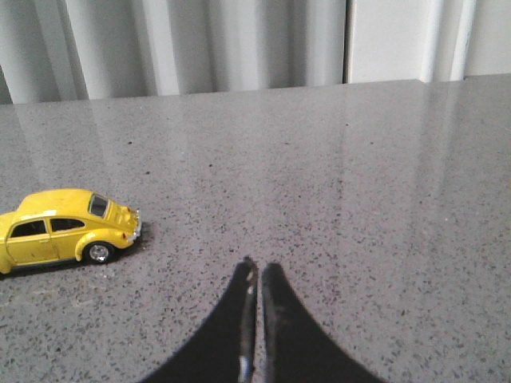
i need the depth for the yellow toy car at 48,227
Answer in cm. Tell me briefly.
The yellow toy car at 48,227 has a depth from the camera of 24.2 centimeters.

